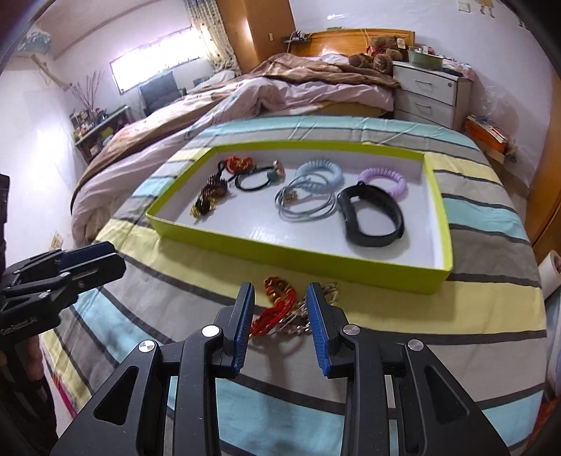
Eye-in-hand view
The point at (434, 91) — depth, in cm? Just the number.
68.7
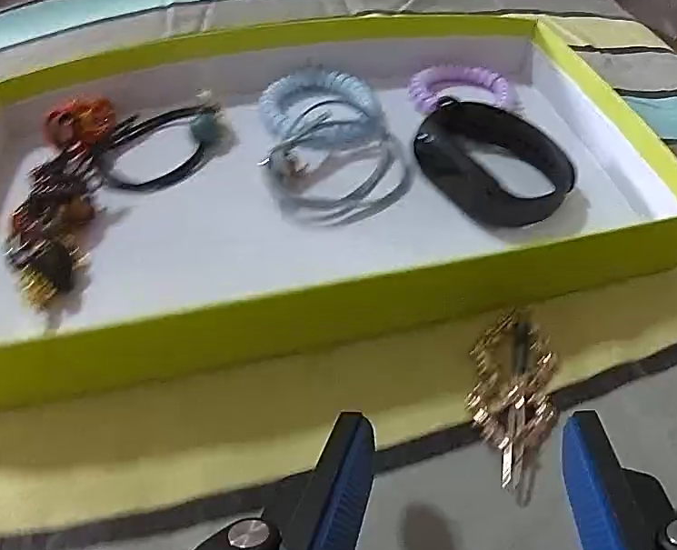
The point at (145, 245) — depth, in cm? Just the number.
19.2
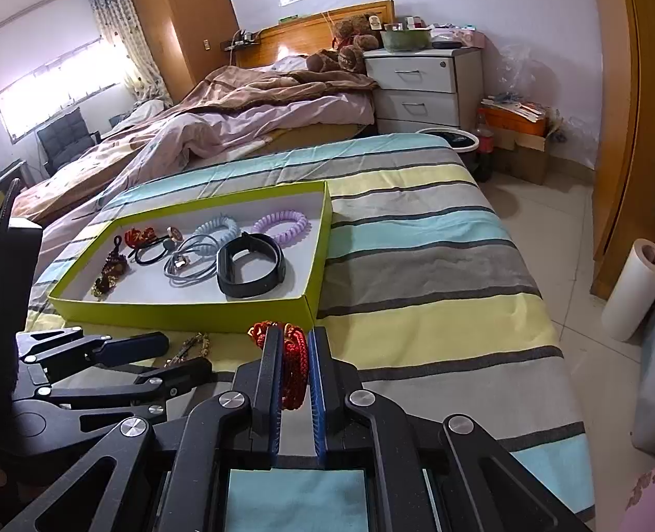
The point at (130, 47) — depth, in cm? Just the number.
194.6
